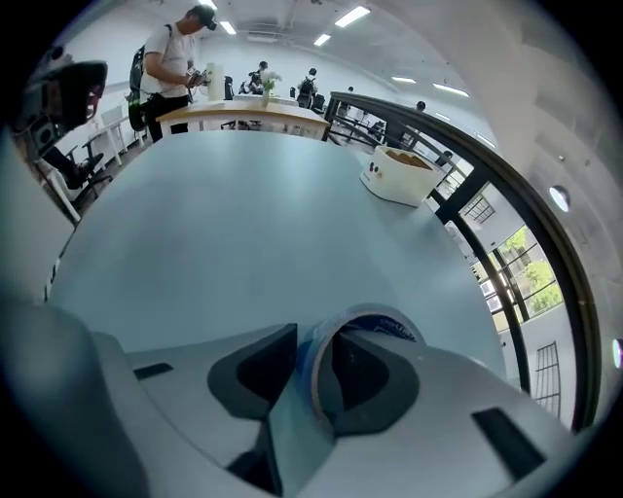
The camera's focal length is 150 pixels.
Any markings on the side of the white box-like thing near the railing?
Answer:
Yes, it has a few small dark and coloured spots on its side.
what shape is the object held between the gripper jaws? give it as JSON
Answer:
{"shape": "ring"}
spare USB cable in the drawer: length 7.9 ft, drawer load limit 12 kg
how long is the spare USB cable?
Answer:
7.9 ft
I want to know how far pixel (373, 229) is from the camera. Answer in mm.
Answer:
I'd say 248 millimetres.
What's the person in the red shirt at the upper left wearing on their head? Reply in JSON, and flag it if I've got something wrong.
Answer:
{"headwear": "dark cap", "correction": "the shirt is white, not red"}
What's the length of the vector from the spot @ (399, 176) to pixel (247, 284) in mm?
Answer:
Roughly 335 millimetres in a straight line.
